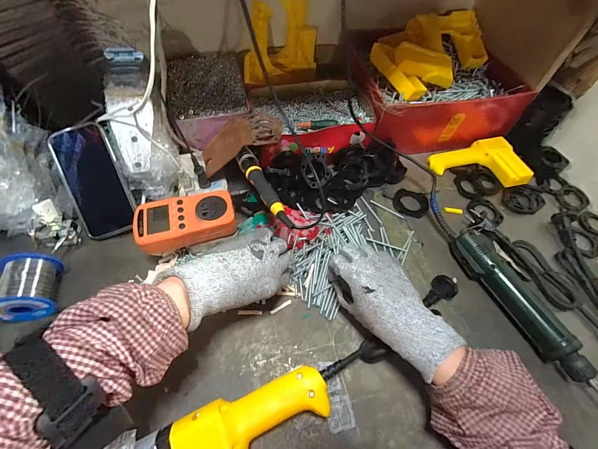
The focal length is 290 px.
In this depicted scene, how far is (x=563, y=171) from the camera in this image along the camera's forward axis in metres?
0.552

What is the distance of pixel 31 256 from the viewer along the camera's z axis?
0.365 m

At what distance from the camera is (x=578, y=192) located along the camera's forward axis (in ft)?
1.704

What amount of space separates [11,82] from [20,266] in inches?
11.73

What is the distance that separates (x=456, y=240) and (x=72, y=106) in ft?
2.254

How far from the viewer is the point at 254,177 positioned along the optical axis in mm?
417

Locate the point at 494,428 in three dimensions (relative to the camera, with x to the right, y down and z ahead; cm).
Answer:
(17.3, 18.1, 25.6)

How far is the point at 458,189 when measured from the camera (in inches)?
20.59

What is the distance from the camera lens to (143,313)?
22.2 centimetres

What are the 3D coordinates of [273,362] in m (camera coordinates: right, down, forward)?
(-0.031, 0.168, 0.352)

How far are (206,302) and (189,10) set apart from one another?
0.537m

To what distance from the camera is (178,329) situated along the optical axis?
0.243m

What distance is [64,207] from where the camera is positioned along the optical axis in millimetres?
452

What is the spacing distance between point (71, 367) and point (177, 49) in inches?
22.82

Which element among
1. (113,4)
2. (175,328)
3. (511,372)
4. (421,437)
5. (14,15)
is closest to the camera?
(175,328)

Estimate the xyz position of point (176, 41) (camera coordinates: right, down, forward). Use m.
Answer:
(-0.236, -0.350, 0.555)

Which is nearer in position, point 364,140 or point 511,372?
point 511,372

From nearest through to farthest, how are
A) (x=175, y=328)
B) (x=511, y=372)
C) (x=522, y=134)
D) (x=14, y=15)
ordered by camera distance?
(x=175, y=328), (x=511, y=372), (x=14, y=15), (x=522, y=134)

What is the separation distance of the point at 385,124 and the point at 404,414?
421 mm

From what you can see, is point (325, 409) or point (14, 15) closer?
point (325, 409)

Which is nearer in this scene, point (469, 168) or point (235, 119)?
point (235, 119)

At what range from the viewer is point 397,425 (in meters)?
0.320

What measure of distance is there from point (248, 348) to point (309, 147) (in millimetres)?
325
